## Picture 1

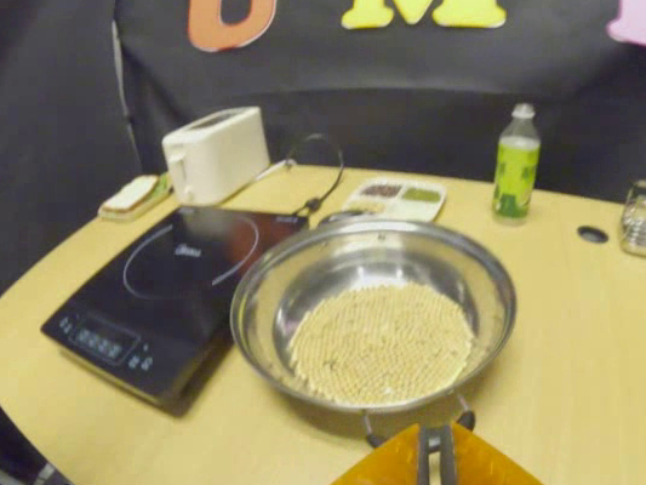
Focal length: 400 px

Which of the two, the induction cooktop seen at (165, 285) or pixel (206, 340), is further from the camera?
the induction cooktop seen at (165, 285)
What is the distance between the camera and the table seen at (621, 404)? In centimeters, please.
25.2 cm
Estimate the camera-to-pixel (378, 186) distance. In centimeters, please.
71.3 cm
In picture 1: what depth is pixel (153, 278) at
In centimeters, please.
46.0 cm
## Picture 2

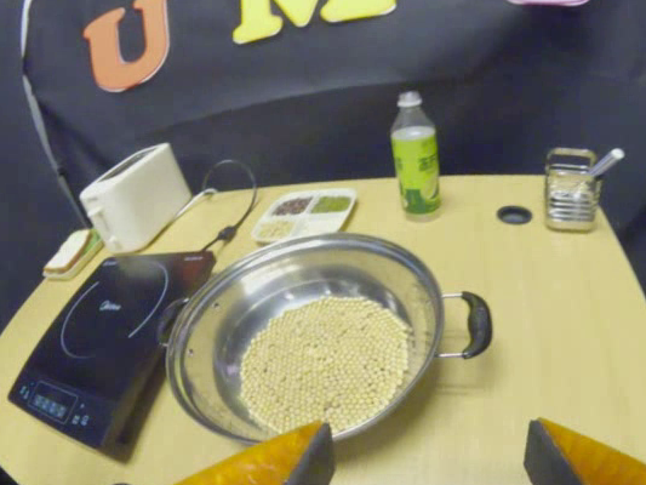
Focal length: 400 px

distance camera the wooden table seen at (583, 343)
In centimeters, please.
30.5 cm
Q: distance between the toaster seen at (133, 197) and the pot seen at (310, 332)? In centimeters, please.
50.3 cm
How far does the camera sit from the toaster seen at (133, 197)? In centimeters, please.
69.1 cm
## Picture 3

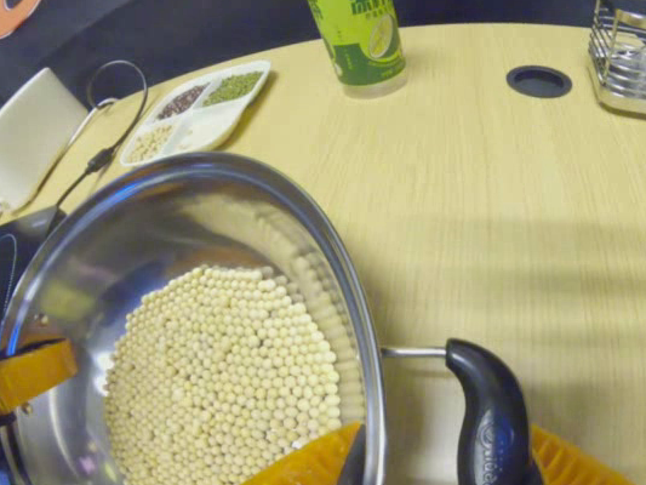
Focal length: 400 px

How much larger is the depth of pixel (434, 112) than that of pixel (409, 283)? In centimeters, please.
7.9 cm
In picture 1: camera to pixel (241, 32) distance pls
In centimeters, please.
81.8 cm
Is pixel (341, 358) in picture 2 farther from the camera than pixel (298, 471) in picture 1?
yes
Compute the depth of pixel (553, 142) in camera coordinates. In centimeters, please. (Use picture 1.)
69.2 cm
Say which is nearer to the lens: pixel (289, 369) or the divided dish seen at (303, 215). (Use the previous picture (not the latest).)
pixel (289, 369)
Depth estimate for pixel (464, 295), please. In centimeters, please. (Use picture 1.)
39.2 cm
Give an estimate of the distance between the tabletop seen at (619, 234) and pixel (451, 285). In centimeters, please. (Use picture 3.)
10.7 cm
